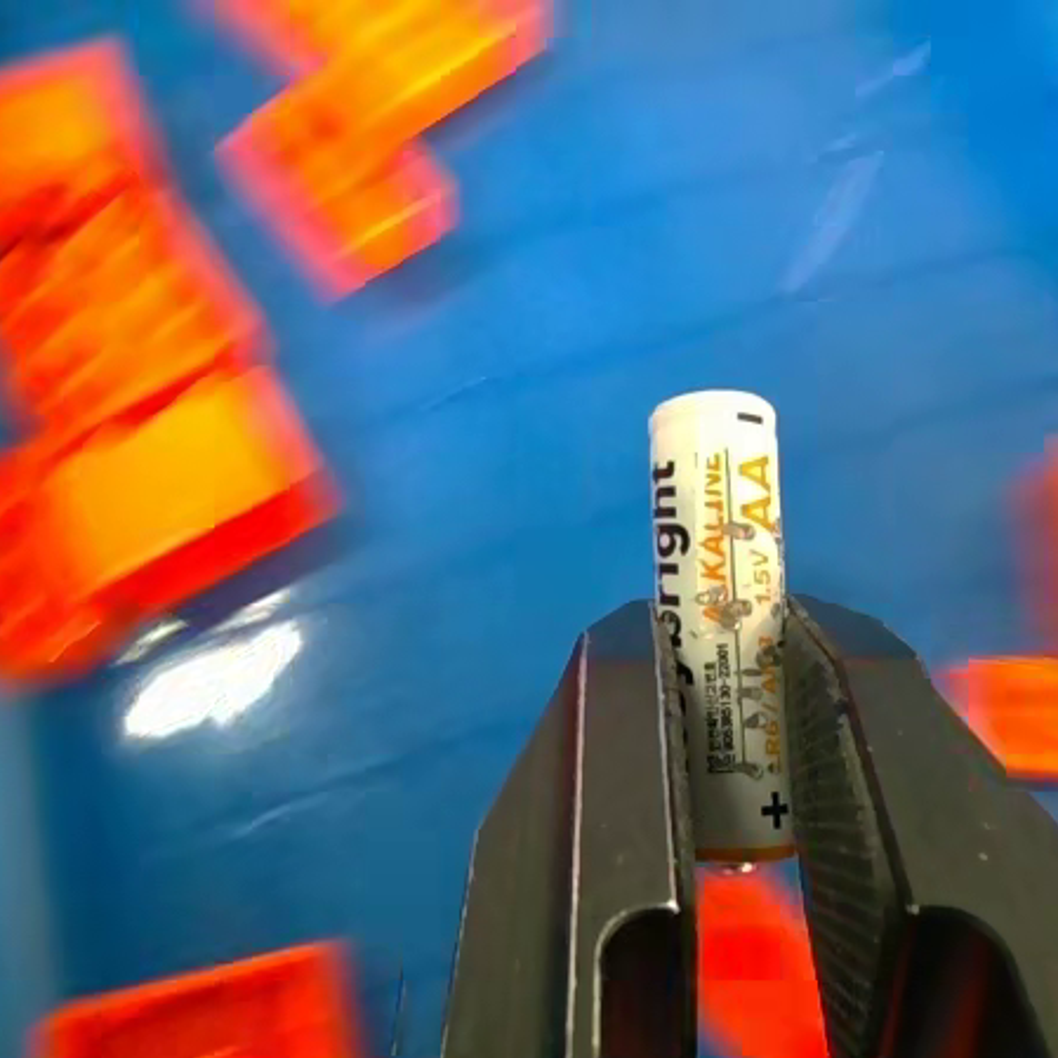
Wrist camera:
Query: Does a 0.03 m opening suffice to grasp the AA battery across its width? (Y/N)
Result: Y
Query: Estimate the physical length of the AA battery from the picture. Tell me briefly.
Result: close to 0.047 m
